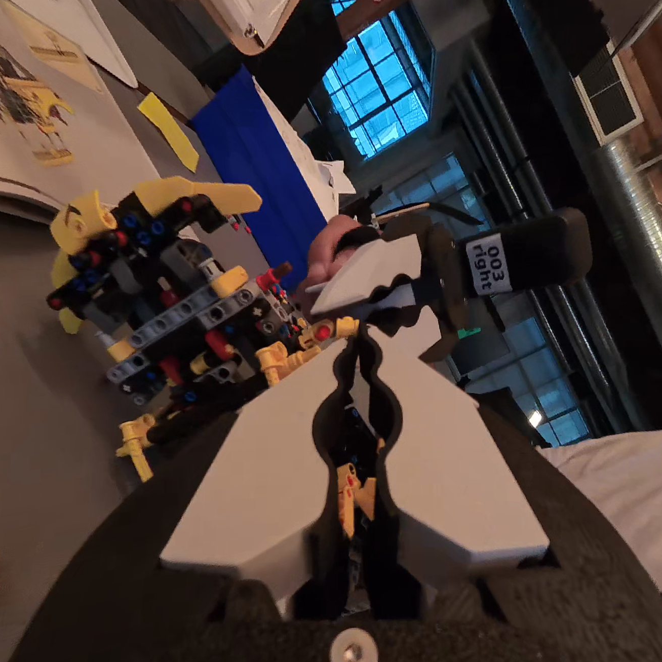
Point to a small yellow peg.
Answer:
(348, 328)

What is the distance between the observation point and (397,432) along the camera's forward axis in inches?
3.52

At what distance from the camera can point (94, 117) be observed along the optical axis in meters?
0.37

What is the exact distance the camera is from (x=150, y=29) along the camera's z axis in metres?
3.23

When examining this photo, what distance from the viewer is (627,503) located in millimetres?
298

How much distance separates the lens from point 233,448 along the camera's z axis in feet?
0.28

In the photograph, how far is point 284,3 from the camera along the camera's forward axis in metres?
0.49

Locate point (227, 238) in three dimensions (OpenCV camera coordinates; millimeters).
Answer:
(-118, -103, 503)

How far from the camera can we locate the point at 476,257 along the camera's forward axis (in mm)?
289

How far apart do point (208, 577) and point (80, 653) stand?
1.7cm

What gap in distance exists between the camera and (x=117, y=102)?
1.407 feet

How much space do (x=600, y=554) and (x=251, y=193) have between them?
0.17 metres

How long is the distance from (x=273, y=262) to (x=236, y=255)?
4.04 inches

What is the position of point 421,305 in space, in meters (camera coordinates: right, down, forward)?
(0.056, -0.014, 0.246)

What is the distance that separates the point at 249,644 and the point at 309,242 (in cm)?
55.0
